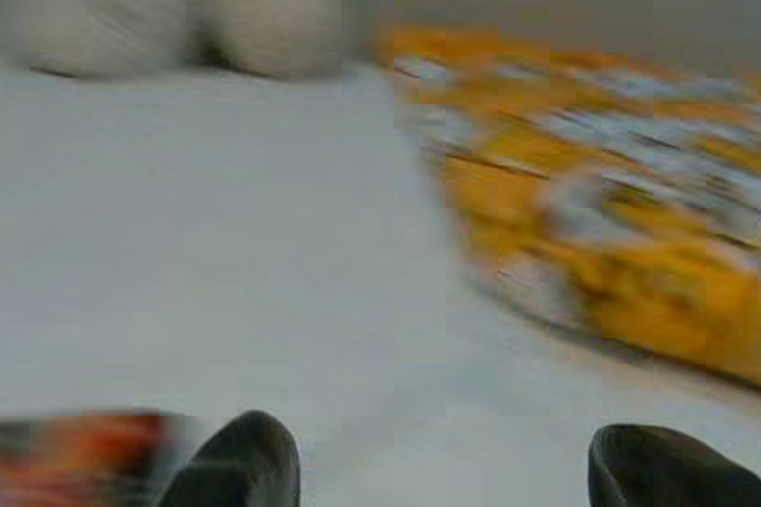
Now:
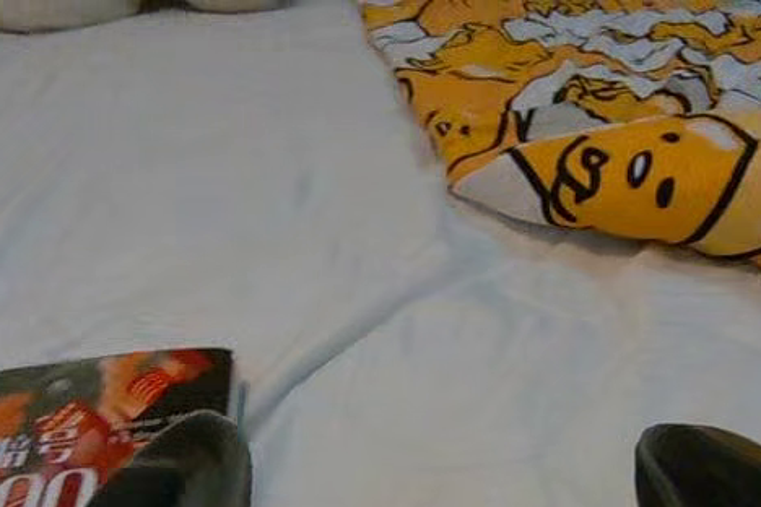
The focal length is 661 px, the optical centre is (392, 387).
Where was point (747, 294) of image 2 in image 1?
[757, 423]
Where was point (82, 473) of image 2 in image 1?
out of view
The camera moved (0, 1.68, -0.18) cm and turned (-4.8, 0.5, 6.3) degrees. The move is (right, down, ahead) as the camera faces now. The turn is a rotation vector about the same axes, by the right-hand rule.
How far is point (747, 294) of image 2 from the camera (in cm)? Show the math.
In image 1: (757, 423)
Lens distortion: small
Corrected for the turn = (757, 423) rotated by (4.8, -0.5, -6.3) degrees = (749, 328)
Shift in y = 328 - 294 = 34 px
Pixels from centre = 328 - 387 = -59 px
Depth = (focal length * move down - pixels from centre * move ahead) / shift = (661 * 1.68 - (-59) * (-0.18)) / 34 = (1110.48 - 10.62) / 34 = 1099.86 / 34 = 32.3 cm
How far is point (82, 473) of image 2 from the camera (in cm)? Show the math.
In image 1: out of view, so can't triangulate
Estimated depth: about 24.1 cm
